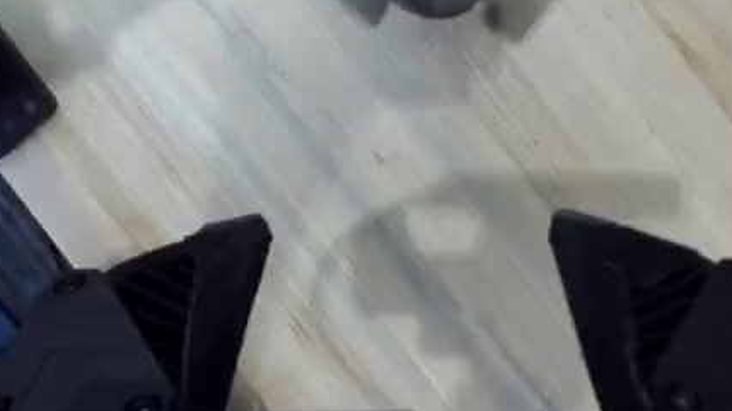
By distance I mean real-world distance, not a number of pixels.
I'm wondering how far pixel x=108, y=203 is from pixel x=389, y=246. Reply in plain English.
Going straight from pixel x=389, y=246 to pixel x=108, y=203 covers 21.6 cm.
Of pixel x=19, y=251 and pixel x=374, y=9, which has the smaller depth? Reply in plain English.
For pixel x=19, y=251 versus pixel x=374, y=9, closer to the camera is pixel x=374, y=9.
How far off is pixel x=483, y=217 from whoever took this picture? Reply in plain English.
The camera depth at pixel x=483, y=217 is 44.7 cm.
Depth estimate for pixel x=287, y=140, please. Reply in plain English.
Measured from the camera, pixel x=287, y=140 is 46.2 cm away.
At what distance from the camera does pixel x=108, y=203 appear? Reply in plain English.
The z-distance from the camera to pixel x=108, y=203 is 48.6 cm.
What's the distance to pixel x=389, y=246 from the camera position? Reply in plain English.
The estimated depth of pixel x=389, y=246 from the camera is 45.9 cm.
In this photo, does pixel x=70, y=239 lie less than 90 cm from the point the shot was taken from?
yes
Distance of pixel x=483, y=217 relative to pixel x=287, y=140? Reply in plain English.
Pixel x=287, y=140 and pixel x=483, y=217 sit about 15.4 cm from each other.
